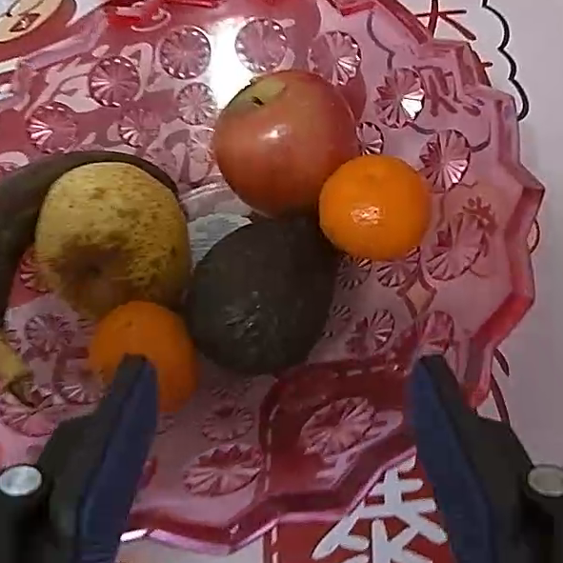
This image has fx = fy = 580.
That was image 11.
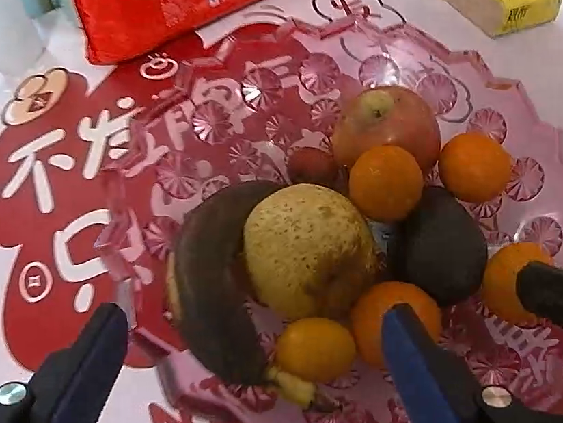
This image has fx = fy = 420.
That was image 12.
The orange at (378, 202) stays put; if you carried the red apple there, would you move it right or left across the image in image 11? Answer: right
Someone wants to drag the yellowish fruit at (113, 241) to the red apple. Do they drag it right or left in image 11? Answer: right
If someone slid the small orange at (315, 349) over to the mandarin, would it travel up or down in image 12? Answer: up
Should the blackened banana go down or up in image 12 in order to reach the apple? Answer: up
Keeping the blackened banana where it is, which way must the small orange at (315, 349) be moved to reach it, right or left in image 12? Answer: left
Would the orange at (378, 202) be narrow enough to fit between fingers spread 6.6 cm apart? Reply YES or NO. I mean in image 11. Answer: YES
